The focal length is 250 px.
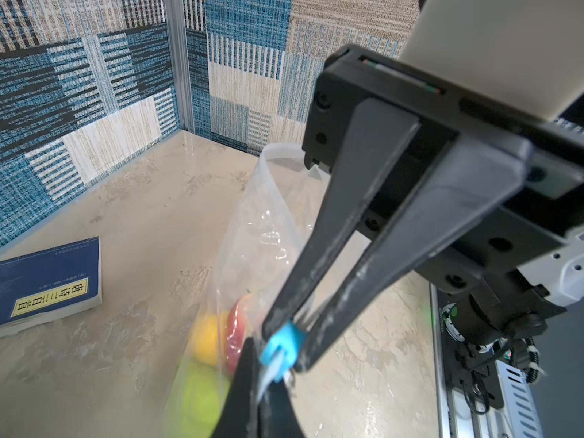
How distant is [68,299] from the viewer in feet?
1.055

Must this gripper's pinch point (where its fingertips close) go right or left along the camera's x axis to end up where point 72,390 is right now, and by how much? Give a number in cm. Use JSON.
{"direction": "left", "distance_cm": 26.0}

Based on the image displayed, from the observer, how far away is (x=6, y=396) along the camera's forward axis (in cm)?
25.6

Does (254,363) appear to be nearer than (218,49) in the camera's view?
Yes

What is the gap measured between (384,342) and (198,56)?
2.437 feet

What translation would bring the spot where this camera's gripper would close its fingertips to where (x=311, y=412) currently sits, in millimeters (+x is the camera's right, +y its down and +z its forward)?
(36, 185, 234)

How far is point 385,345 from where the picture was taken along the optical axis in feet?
1.353

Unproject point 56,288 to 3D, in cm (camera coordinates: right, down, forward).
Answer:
(-36.1, 9.9, 33.1)

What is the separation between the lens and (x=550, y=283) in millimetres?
326

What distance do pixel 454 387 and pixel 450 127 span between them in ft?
1.406

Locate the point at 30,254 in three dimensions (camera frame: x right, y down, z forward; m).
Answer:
(-0.441, 0.056, 0.358)

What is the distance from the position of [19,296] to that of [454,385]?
2.104 ft

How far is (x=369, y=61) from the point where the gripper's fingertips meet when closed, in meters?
0.118

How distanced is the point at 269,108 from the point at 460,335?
0.597 m

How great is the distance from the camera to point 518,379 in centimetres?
42.3

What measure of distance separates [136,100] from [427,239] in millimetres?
711

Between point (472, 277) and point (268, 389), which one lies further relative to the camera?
point (472, 277)

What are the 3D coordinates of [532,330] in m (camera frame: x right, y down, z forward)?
(0.283, 0.124, 0.340)

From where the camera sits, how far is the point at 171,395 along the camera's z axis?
0.987ft

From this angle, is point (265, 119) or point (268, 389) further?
point (265, 119)

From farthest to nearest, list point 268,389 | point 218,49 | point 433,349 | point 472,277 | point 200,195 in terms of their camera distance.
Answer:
point 218,49, point 200,195, point 433,349, point 472,277, point 268,389

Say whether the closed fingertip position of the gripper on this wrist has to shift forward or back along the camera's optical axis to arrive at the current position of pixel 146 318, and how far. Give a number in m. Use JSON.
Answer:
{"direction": "forward", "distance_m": 0.256}

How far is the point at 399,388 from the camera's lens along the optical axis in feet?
1.231

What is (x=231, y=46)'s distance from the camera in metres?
0.584

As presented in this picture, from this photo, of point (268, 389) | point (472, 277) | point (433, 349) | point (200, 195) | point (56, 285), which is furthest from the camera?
point (200, 195)

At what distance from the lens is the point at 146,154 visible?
0.613 meters

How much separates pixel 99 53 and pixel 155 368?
567 mm
